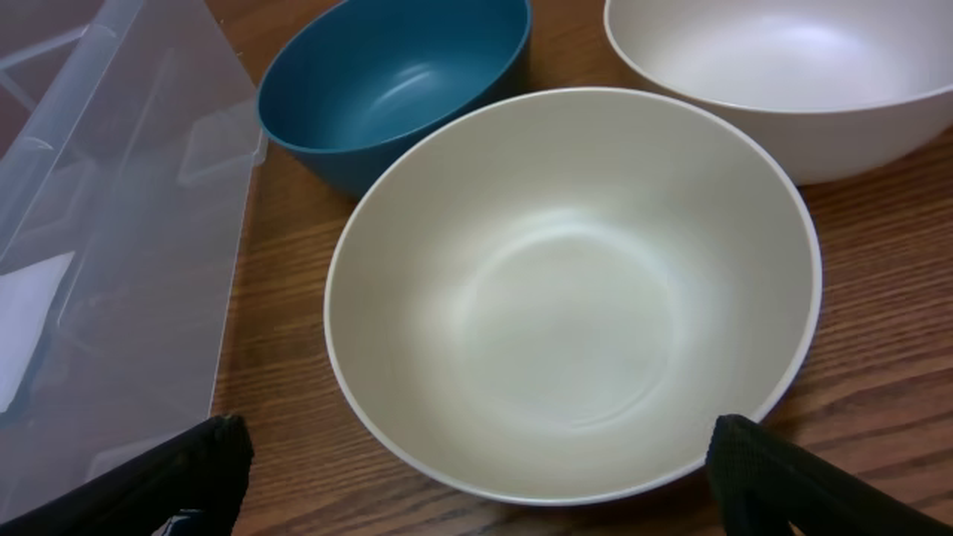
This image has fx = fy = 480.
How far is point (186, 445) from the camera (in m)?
0.079
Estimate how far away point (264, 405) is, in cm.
24.2
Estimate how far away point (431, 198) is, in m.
0.226
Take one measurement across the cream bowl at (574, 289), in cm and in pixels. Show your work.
True size: about 16.3 cm
Edges: (326, 296), (819, 296)
Size in pixels = 819 - 326 = 493 px
